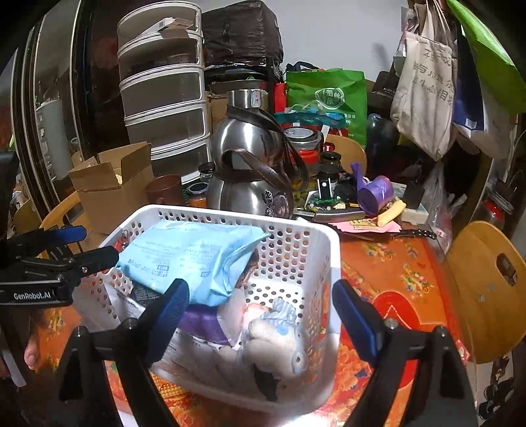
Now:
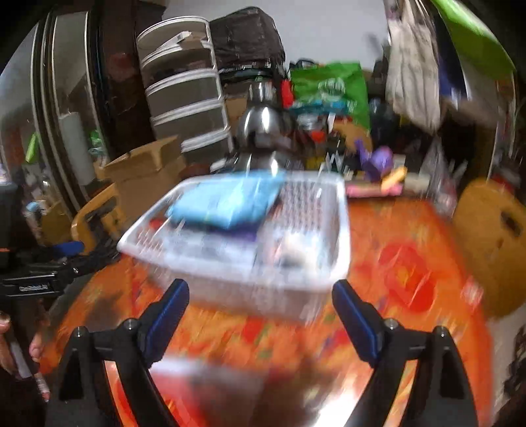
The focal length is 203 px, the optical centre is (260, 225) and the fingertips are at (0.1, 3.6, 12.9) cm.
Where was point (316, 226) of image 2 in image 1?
[298, 274]
